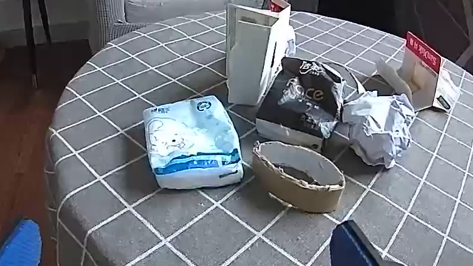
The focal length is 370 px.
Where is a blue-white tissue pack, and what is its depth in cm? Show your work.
Pixel: (191, 143)
Edges: (146, 154), (237, 136)
Apparent size = sqrt((237 - 146)**2 + (154 - 136)**2) = 93 px
Actual size ~ 5.9 cm
Distance from the camera = focal length * actual size / apparent size = 370 * 5.9 / 93 = 23.5 cm
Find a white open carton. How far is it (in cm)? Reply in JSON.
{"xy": [254, 55], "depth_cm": 26.9}
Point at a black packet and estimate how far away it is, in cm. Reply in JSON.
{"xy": [300, 95], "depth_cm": 26.2}
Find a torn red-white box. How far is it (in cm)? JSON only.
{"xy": [426, 73], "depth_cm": 29.4}
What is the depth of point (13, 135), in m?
1.12
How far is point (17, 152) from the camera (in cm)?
104.5
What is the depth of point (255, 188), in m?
0.22
